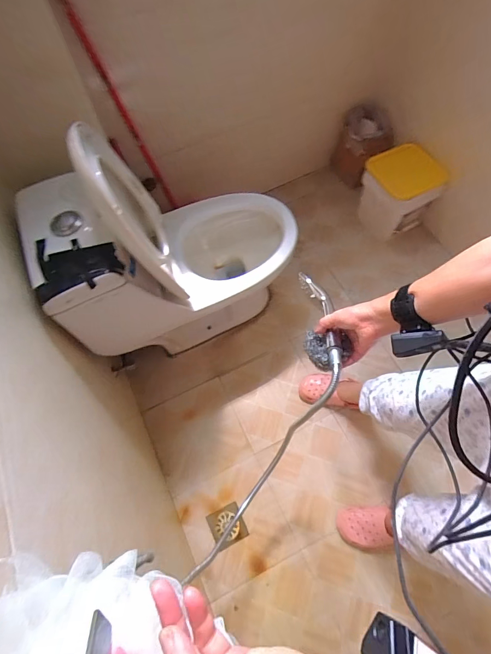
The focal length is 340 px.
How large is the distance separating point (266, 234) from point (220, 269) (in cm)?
20.1

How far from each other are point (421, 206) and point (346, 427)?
2.801 ft

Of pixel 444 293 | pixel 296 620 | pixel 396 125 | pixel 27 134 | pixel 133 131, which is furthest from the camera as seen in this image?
pixel 396 125

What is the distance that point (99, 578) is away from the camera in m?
0.343

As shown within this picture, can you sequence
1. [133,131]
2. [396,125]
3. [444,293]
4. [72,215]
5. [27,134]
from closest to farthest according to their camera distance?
[444,293] → [72,215] → [27,134] → [133,131] → [396,125]

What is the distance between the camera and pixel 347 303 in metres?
1.437

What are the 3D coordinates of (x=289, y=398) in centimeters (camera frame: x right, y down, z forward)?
(15.1, 24.5, 118.9)

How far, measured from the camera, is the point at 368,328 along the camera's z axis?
1.809ft

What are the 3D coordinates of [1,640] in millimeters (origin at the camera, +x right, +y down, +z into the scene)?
(-187, 240, 264)

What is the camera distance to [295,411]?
1.170m

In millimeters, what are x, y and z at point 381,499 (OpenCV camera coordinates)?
(414, 525, 1054)

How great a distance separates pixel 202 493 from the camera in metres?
1.092

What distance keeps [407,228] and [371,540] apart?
42.74 inches

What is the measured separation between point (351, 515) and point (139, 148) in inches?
52.51

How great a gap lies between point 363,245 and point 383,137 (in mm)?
419

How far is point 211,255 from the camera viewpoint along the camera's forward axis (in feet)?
3.828

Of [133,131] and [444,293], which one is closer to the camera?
[444,293]

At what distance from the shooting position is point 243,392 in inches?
47.68

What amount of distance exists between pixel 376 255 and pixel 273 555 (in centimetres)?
112.5

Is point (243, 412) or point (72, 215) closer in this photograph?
point (72, 215)

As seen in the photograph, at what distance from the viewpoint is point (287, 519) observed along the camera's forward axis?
1.052 m

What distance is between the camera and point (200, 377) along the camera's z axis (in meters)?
1.223
